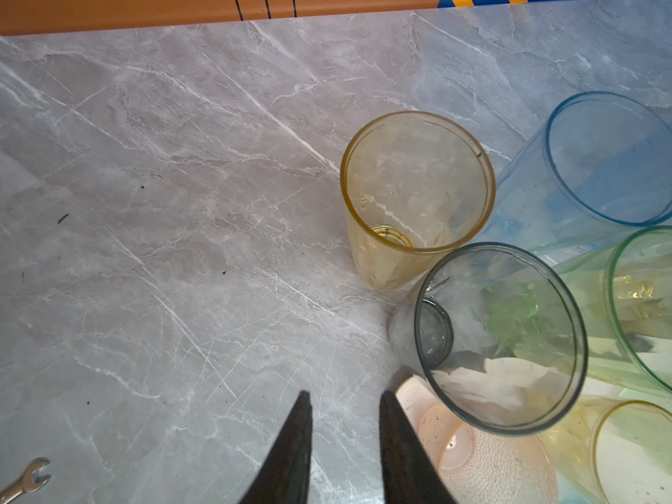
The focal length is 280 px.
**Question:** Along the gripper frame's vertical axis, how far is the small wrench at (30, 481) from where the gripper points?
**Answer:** 6.8 in down

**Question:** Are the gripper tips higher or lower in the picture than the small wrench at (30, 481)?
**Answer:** higher

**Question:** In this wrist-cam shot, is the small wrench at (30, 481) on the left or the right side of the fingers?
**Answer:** left

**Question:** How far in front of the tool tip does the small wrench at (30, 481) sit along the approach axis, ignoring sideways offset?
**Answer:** 2.6 in

